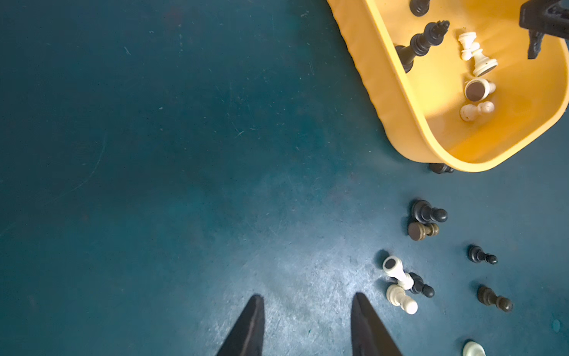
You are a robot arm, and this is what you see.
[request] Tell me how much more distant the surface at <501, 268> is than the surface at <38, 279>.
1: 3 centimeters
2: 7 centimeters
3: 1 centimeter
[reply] 2
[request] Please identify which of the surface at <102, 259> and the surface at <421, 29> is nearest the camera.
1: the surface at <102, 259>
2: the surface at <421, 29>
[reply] 1
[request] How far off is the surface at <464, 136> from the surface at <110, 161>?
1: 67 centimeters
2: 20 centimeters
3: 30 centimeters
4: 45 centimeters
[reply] 3
